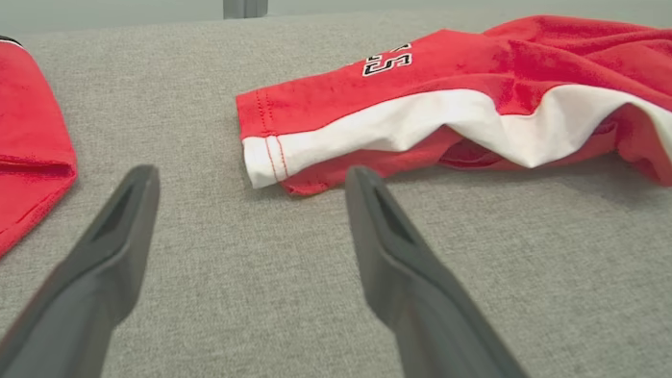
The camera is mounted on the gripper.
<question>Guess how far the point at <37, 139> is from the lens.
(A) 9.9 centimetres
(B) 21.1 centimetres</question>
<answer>B</answer>
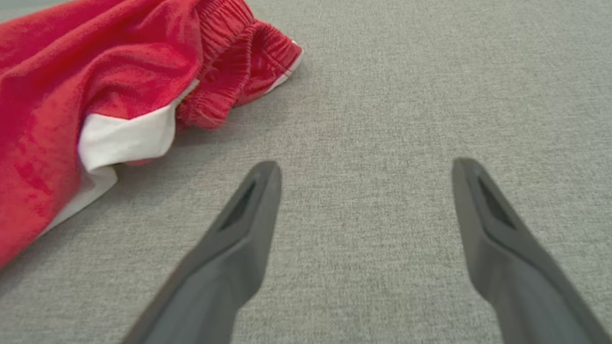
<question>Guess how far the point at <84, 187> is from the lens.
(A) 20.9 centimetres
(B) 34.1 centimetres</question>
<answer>A</answer>
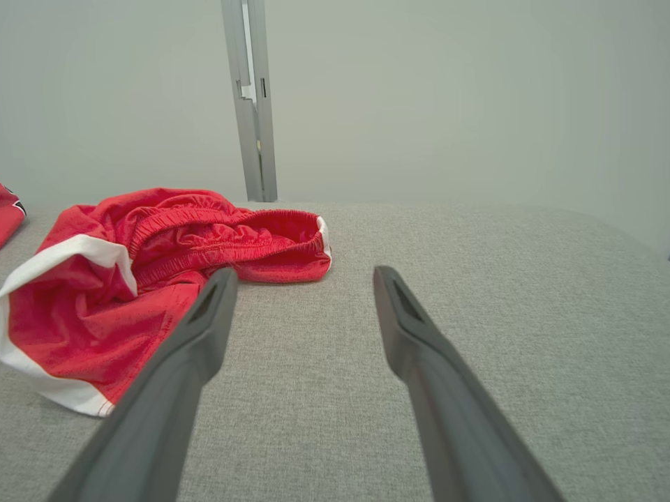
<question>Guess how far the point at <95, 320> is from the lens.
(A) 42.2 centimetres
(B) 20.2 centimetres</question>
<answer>B</answer>
